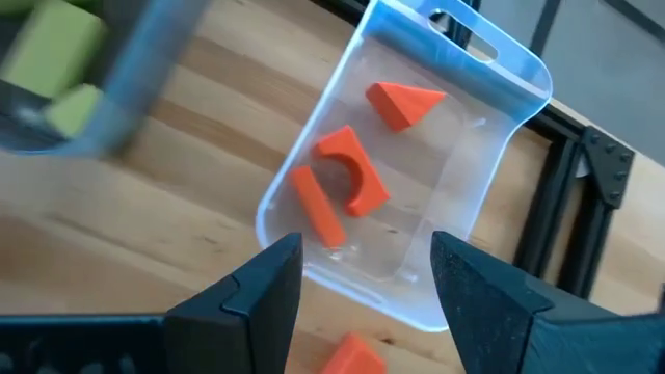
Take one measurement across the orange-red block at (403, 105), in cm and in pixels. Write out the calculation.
Real size ≈ 3.4 cm
Edge pixels: (399, 131), (406, 87)
Apparent size = √((406 − 399)² + (131 − 87)²) = 45 px
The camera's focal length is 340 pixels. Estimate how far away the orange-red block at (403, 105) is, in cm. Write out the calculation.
Distance from the camera = focal length × real size / apparent size = 340 × 3.4 / 45 = 25.7 cm
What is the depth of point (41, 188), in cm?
21.6
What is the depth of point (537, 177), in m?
0.325
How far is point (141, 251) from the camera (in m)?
0.229
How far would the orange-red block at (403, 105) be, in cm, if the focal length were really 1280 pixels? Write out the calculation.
Distance from the camera = focal length × real size / apparent size = 1280 × 3.4 / 45 = 96.7 cm
